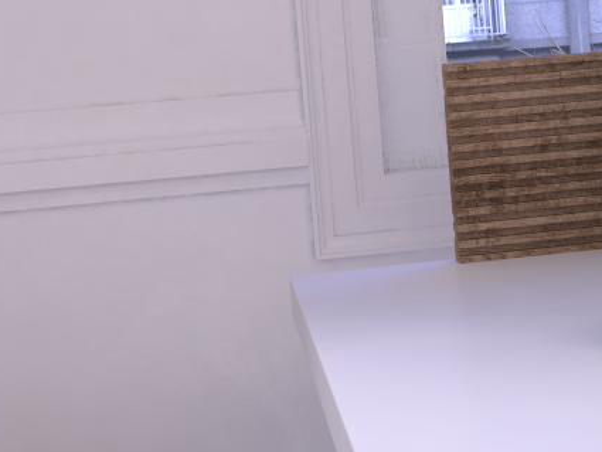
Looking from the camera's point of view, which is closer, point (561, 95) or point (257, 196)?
point (561, 95)

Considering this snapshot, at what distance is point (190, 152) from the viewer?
1.73m

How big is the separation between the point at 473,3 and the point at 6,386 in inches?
144

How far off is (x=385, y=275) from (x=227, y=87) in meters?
0.43

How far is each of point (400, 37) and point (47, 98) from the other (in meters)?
0.50

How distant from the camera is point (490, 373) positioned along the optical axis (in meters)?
1.01

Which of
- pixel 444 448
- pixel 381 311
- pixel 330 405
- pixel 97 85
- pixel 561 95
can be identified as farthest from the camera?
pixel 97 85

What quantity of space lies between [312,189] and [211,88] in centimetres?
20

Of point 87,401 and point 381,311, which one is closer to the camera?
point 381,311

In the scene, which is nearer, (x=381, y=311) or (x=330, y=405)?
(x=330, y=405)

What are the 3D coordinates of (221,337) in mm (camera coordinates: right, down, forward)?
(-109, 154, 1793)

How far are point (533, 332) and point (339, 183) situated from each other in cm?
68

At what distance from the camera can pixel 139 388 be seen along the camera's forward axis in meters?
1.79

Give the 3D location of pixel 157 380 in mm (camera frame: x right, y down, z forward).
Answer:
(-196, 211, 1794)

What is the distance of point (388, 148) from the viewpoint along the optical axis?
5.94 feet

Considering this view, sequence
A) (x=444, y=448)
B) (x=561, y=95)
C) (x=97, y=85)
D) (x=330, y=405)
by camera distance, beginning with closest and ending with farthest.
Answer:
(x=444, y=448), (x=330, y=405), (x=561, y=95), (x=97, y=85)

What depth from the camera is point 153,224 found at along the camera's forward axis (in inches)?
69.4

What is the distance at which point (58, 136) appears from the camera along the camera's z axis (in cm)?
173

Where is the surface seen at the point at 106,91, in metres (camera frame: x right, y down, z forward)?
(-0.26, -0.18, 1.73)

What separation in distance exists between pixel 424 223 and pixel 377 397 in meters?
0.83

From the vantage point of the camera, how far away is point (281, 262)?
5.85 ft

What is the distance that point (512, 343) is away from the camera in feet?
3.59

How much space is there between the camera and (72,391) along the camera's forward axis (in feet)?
5.86
